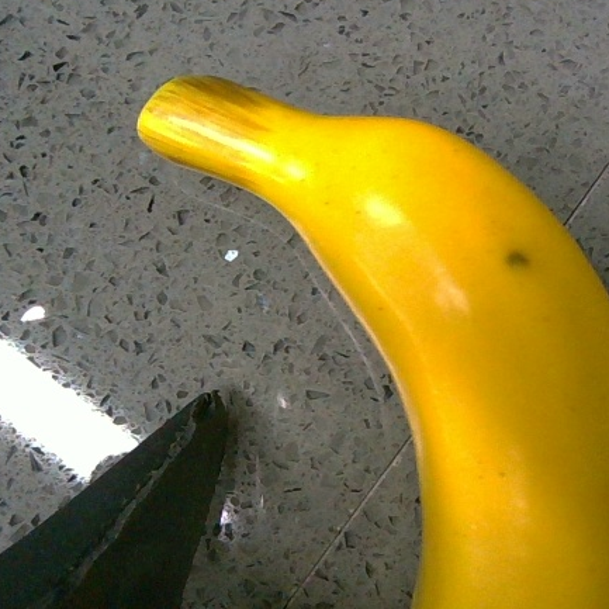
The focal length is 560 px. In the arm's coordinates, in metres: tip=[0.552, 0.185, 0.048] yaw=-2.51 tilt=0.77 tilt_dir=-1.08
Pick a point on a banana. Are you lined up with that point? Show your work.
Banana: pixel (491, 319)
Spot straight below the gripper: (434, 403)
Offset right in the picture ≈ 0.002 m
Offset up in the picture ≈ 0.011 m
Picture right, in the arm's axes = (cos(yaw), sin(yaw)) = (cos(-2.51), sin(-2.51)) = (-0.807, -0.590)
Picture up, in the arm's axes = (-sin(yaw), cos(yaw)) = (0.590, -0.807)
Move = offset right × picture right + offset up × picture up = 0.002 × (-0.807, -0.590) + 0.011 × (0.590, -0.807) = (0.005, -0.010) m
New position = tip + move = (0.552, 0.185) + (0.005, -0.010) = (0.557, 0.175) m
Distance to move = √(0.005² + (-0.010)²) = 0.011 m
Lined up (within 0.02 m)? 0.011 < 0.02, so yes
